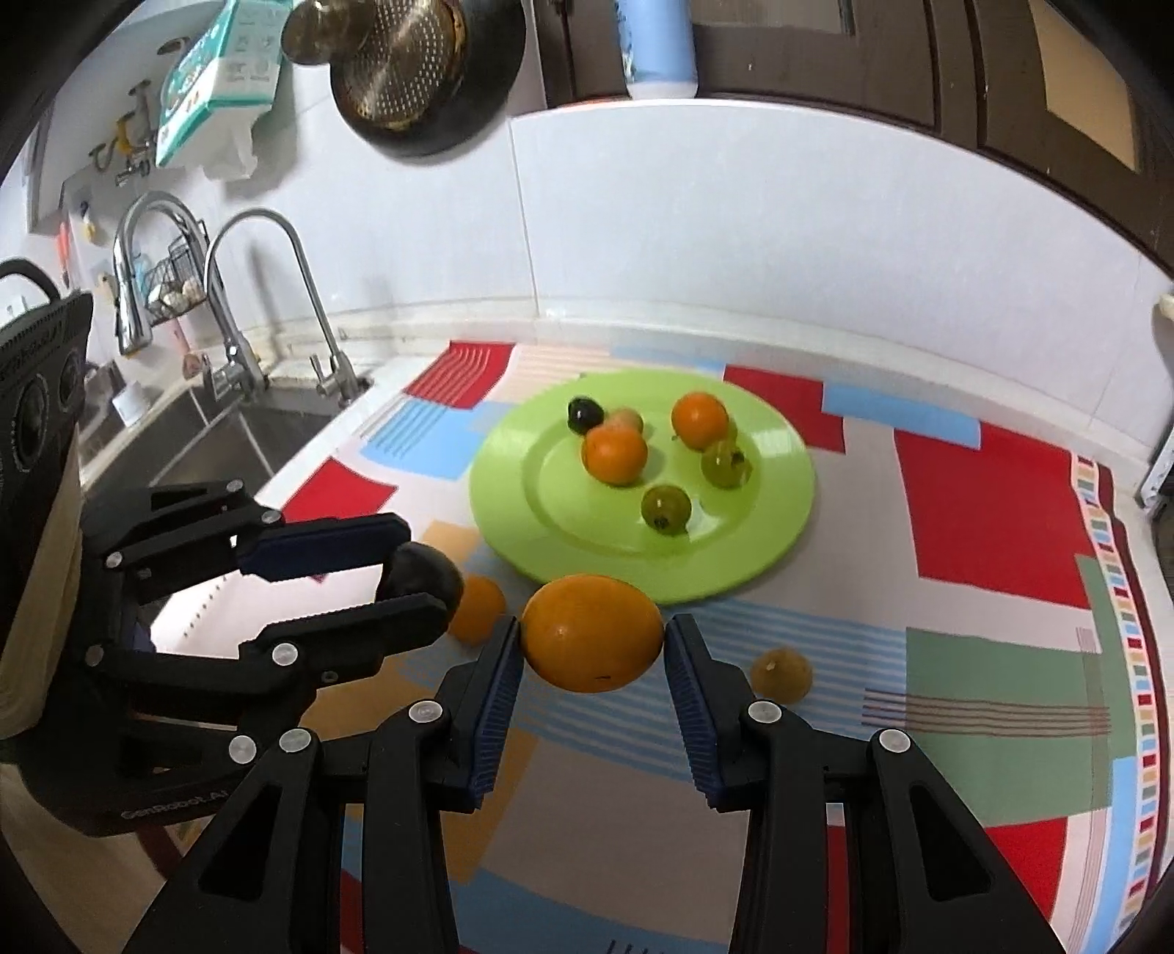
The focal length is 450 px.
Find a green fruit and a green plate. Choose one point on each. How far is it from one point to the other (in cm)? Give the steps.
Green fruit: pixel (666, 508), depth ≈ 23.9 cm
Green plate: pixel (552, 521), depth ≈ 26.8 cm
Difference across the image ≈ 6.4 cm
Depth difference = 26.8 - 23.9 = 2.9 cm
Straight-line distance = √(difference across the image² + depth difference²) = √(6.4² + 2.9²) = 7.0 cm
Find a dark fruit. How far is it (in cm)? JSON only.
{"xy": [585, 415], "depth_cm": 31.4}
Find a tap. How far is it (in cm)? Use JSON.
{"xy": [340, 382], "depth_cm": 44.3}
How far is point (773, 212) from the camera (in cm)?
27.4
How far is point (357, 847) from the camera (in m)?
0.140
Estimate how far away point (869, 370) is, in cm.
31.4
